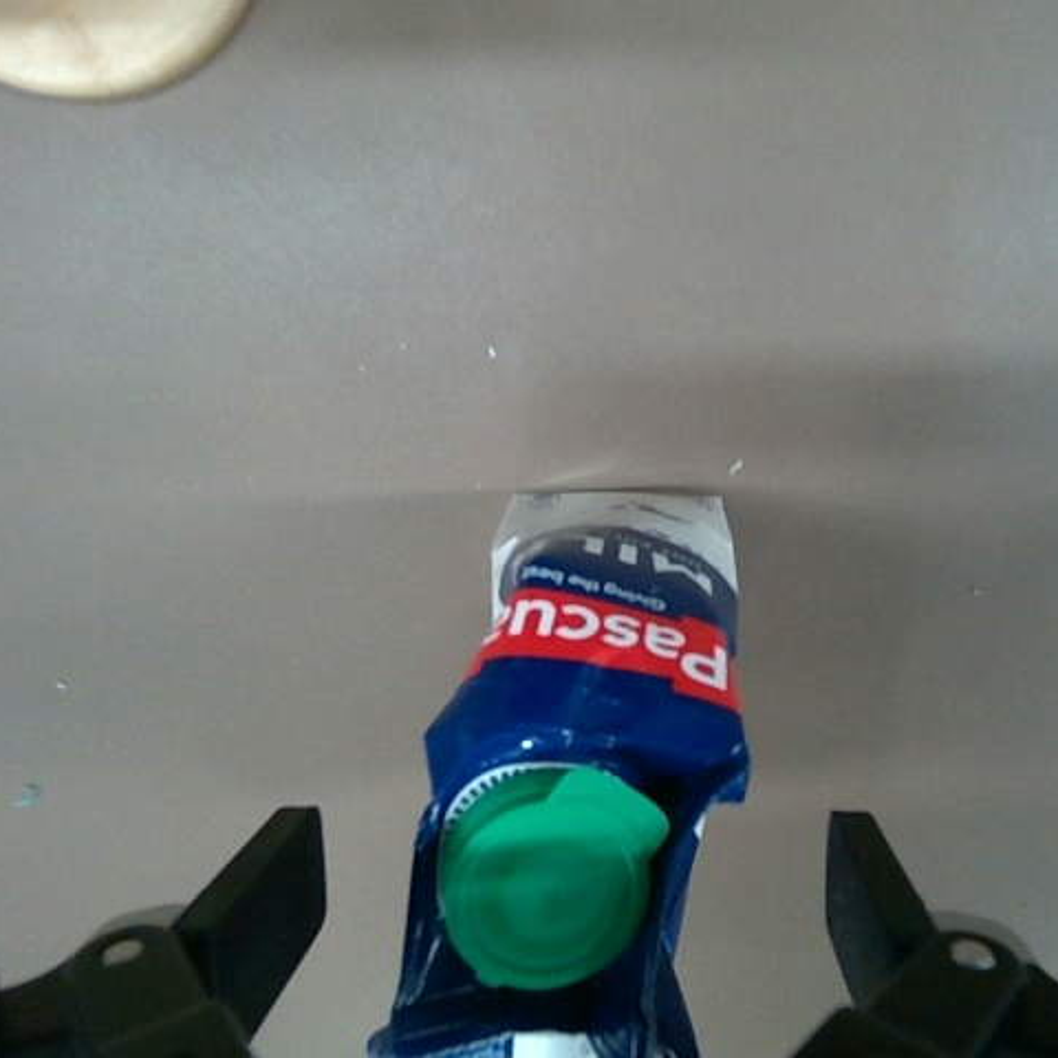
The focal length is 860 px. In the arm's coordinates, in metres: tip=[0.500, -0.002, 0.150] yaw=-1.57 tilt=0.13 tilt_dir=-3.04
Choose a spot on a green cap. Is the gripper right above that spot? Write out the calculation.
Green cap: at (545, 860)
Spot straight below the gripper: (574, 861)
Error right in the picture: about -0.002 m
Error up in the picture: about 0.023 m
Picture right, in the arm's axes = (cos(yaw), sin(yaw)) = (cos(-1.57), sin(-1.57)) = (0.001, -1.000)
Picture up, in the arm's axes = (-sin(yaw), cos(yaw)) = (1.000, 0.001)
Move = error right * picture right + error up * picture up = -0.002 * (0.001, -1.000) + 0.023 * (1.000, 0.001) = (0.023, 0.002) m
New position = tip + move = (0.500, -0.002) + (0.023, 0.002) = (0.523, 0.000) m
Distance to move = sqrt(0.023^2 + 0.002^2) = 0.023 m
Lined up (within 0.02 m)? 0.023 >= 0.02, so no
